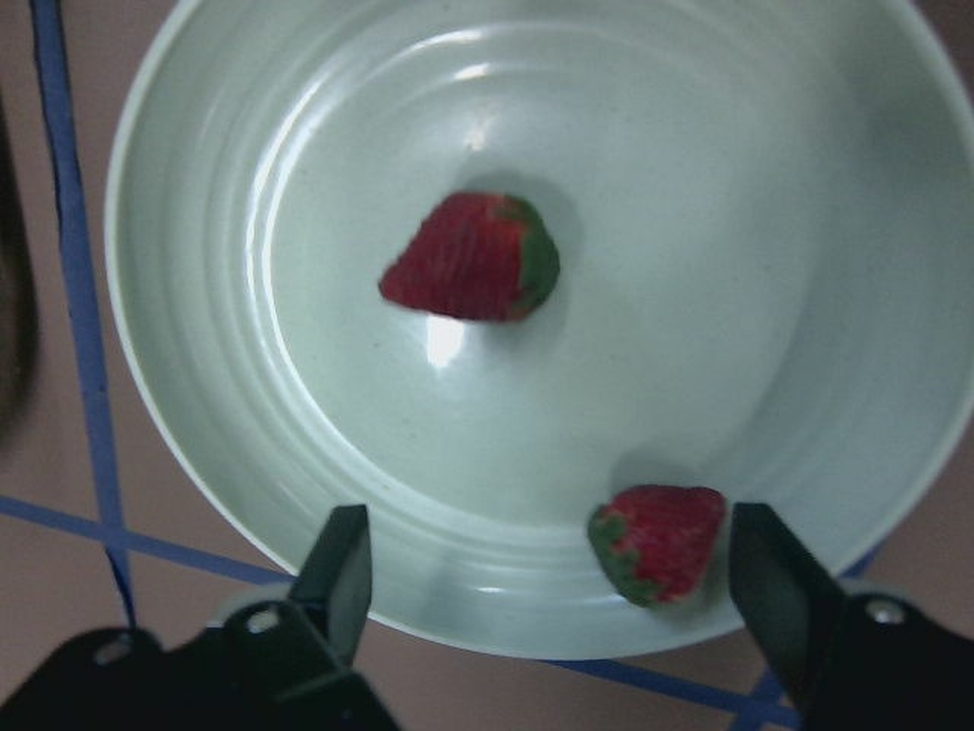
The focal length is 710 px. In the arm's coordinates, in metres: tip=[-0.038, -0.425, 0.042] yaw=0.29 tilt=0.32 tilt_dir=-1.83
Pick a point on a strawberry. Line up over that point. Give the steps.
Strawberry: at (481, 258)
Going straight down, the gripper lands at: (568, 439)
Gap right in the picture ≈ -0.019 m
Gap up in the picture ≈ 0.057 m
Picture right, in the arm's axes = (cos(yaw), sin(yaw)) = (cos(0.29), sin(0.29)) = (0.958, 0.286)
Picture up, in the arm's axes = (-sin(yaw), cos(yaw)) = (-0.286, 0.958)
Move = gap right × picture right + gap up × picture up = -0.019 × (0.958, 0.286) + 0.057 × (-0.286, 0.958) = (-0.035, 0.049) m
Target = tip + move = (-0.038, -0.425) + (-0.035, 0.049) = (-0.073, -0.376) m
Distance to move = √((-0.035)² + 0.049²) = 0.060 m
Lined up already (within 0.02 m)? 0.060 ≥ 0.02, so no
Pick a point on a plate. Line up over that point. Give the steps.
Plate: at (746, 171)
Going straight down, the gripper lands at: (568, 439)
Gap right in the picture ≈ 0.037 m
Gap up in the picture ≈ 0.074 m
Picture right, in the arm's axes = (cos(yaw), sin(yaw)) = (cos(0.29), sin(0.29)) = (0.958, 0.286)
Picture up, in the arm's axes = (-sin(yaw), cos(yaw)) = (-0.286, 0.958)
Move = gap right × picture right + gap up × picture up = 0.037 × (0.958, 0.286) + 0.074 × (-0.286, 0.958) = (0.014, 0.081) m
Target = tip + move = (-0.038, -0.425) + (0.014, 0.081) = (-0.024, -0.344) m
Distance to move = √(0.014² + 0.081²) = 0.082 m
Lined up already (within 0.02 m)? 0.082 ≥ 0.02, so no
